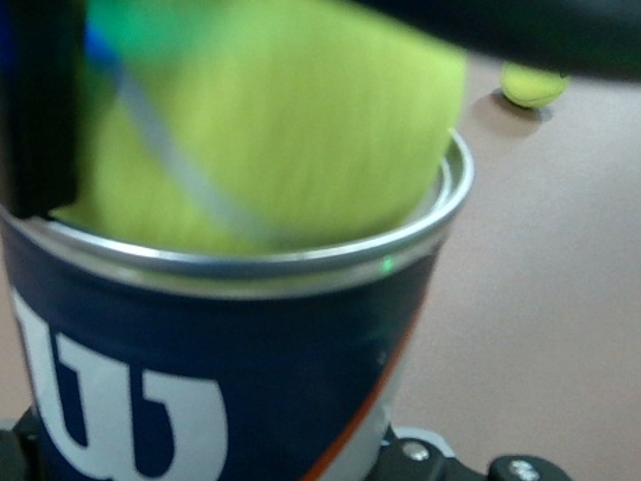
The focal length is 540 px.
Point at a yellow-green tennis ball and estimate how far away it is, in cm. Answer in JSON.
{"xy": [531, 88], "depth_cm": 55.3}
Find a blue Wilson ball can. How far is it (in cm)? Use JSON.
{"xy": [212, 391], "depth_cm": 7.3}
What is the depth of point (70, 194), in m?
0.069
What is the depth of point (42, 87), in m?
0.062
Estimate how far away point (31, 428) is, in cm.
12.1
